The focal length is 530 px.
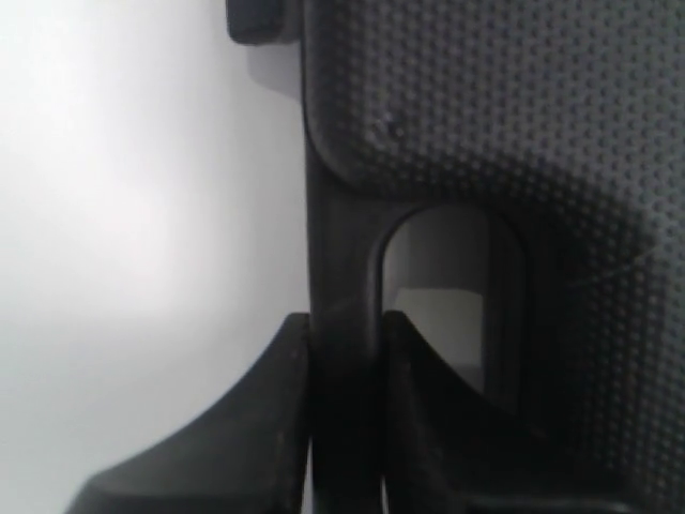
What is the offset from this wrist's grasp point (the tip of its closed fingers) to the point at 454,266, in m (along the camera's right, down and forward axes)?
(0.027, -0.024, 0.011)

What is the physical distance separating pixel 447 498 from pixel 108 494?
0.113 ft

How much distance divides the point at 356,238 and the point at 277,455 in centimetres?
4.1

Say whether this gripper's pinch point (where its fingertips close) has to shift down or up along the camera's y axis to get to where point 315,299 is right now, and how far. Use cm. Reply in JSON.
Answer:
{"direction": "up", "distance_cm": 2.0}

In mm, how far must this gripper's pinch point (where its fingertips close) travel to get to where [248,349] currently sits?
32

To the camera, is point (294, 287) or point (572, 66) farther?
point (294, 287)

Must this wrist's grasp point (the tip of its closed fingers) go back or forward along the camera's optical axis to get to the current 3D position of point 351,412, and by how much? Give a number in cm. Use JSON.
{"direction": "back", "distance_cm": 2.1}

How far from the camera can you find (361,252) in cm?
9.4

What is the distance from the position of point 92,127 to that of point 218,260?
0.145 feet

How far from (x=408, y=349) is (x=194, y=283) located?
2.51 inches

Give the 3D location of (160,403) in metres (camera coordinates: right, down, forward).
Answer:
(-0.049, 0.046, 0.143)

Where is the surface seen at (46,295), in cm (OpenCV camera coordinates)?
(-7.6, 1.6, 13.8)

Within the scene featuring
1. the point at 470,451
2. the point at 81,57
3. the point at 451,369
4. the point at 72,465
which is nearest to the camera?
the point at 470,451

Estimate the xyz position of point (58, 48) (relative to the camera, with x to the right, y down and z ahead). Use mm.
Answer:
(-67, -44, 126)

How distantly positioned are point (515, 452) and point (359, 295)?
3.9 centimetres

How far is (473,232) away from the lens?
128 mm

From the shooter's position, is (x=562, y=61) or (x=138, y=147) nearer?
(x=562, y=61)

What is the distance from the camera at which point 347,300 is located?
95 mm

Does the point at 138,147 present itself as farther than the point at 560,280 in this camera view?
Yes

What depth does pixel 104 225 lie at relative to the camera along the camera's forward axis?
134 mm

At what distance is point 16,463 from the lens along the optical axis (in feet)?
0.484

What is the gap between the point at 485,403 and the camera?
8.0cm

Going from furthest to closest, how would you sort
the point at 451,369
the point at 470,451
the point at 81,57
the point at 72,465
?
the point at 72,465 > the point at 81,57 > the point at 451,369 > the point at 470,451

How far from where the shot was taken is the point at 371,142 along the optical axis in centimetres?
7.7

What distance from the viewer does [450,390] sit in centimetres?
8.4

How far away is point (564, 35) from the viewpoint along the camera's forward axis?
74mm
